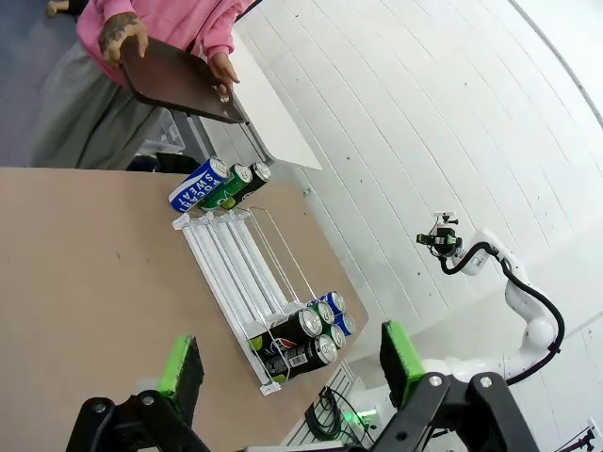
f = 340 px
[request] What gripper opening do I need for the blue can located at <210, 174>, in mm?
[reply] The width of the blue can located at <210, 174> is 52 mm.
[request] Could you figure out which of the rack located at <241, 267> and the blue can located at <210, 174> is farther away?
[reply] Of the rack located at <241, 267> and the blue can located at <210, 174>, the one farther from the camera is the rack.
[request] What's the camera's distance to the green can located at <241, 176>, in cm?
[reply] Measured from the camera, the green can located at <241, 176> is 69.2 cm away.
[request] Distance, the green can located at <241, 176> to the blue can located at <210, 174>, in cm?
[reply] The segment joining the green can located at <241, 176> and the blue can located at <210, 174> has a length of 8.7 cm.
